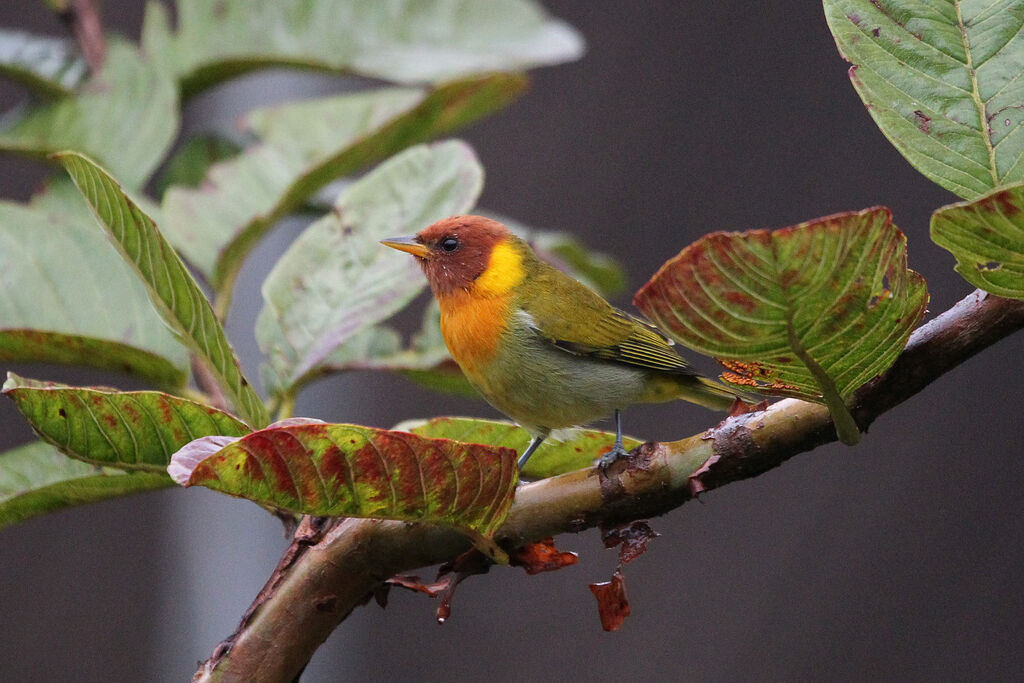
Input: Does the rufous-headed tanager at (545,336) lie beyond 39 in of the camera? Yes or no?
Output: No
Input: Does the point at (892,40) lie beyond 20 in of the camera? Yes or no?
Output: No
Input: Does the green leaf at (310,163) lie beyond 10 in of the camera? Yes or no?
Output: Yes
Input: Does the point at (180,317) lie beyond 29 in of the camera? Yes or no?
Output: No
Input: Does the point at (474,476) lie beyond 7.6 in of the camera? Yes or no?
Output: Yes
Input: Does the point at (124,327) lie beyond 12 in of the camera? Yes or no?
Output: Yes
